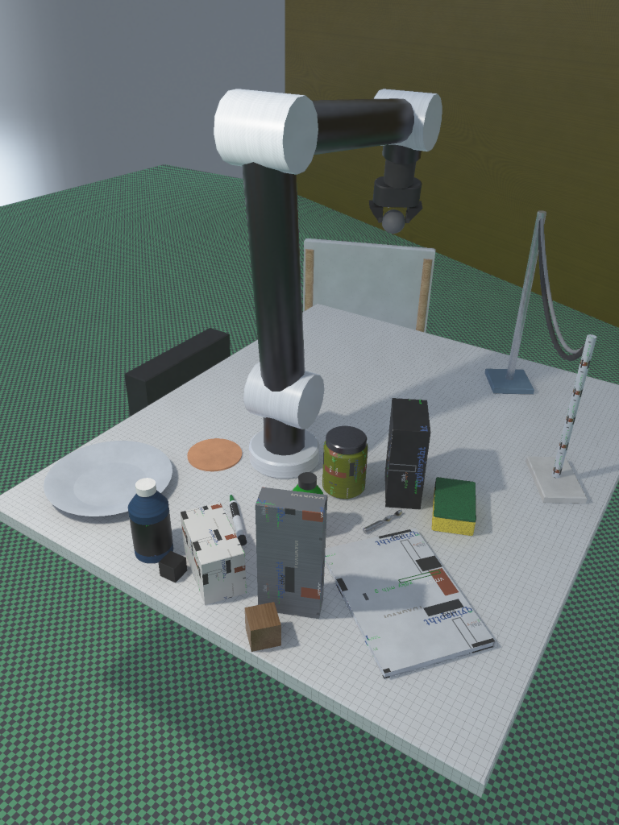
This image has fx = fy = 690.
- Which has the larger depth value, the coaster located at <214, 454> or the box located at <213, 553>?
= coaster
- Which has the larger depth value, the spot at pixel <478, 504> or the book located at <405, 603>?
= spot at pixel <478, 504>
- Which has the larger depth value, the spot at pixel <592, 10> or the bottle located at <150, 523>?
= spot at pixel <592, 10>
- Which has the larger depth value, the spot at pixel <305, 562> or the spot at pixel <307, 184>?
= spot at pixel <307, 184>
